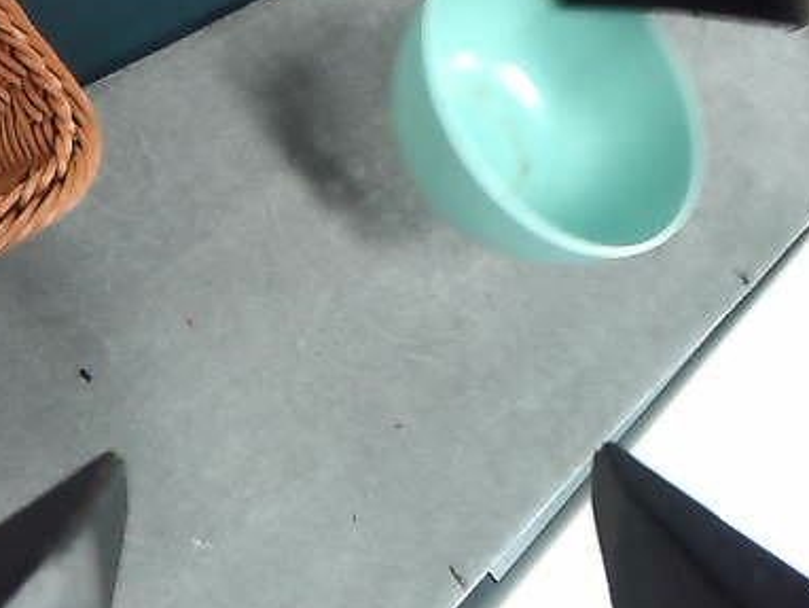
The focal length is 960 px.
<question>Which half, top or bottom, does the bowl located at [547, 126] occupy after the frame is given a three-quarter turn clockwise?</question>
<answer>Top.</answer>
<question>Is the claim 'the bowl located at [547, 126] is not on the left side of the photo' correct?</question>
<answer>Yes.</answer>
